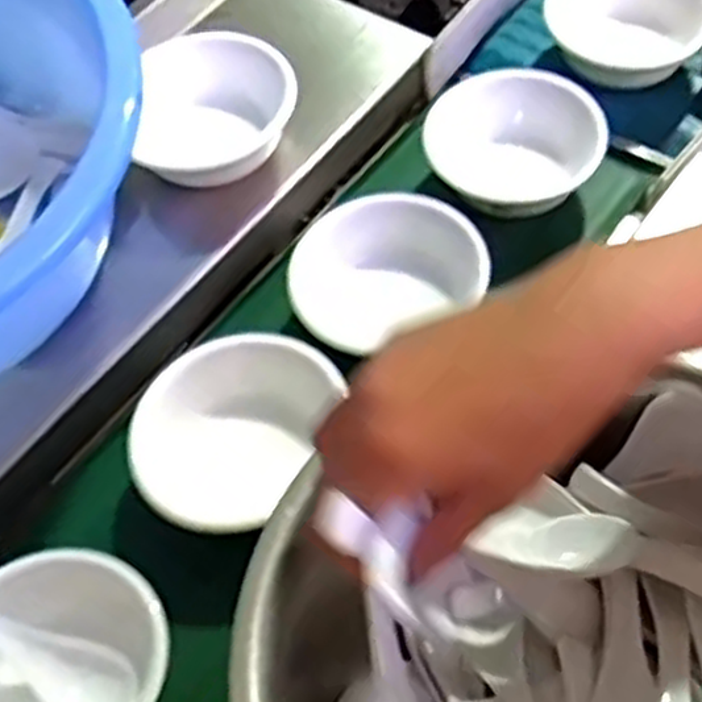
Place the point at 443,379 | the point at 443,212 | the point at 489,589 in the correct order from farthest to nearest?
1. the point at 443,212
2. the point at 489,589
3. the point at 443,379

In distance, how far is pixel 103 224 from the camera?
0.578 m

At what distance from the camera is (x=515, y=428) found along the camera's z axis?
0.298 m

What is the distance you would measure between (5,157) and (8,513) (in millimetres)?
220

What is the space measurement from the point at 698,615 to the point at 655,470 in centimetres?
6.3

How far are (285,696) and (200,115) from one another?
0.407m

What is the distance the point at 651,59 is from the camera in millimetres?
636

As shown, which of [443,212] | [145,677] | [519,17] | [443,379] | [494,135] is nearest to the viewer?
[443,379]

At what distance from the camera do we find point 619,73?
639mm

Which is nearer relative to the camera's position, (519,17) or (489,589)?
(489,589)

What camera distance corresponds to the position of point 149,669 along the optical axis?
0.469 m

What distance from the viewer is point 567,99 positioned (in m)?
0.612

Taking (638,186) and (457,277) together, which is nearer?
(457,277)

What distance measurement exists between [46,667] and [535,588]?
24.3 centimetres

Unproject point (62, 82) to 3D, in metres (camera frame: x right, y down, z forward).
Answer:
(-0.175, -0.164, 0.618)

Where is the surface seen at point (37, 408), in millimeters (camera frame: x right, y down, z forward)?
(-191, 36, 613)

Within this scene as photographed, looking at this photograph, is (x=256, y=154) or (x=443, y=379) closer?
(x=443, y=379)

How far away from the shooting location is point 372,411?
12.18 inches

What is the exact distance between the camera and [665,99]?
0.681m

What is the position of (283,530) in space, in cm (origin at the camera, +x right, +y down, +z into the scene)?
(-2.6, 7.1, 38.4)

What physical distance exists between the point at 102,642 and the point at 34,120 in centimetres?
33.7

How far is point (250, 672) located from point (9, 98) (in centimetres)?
44.1

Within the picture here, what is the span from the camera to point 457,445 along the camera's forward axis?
29.9 cm
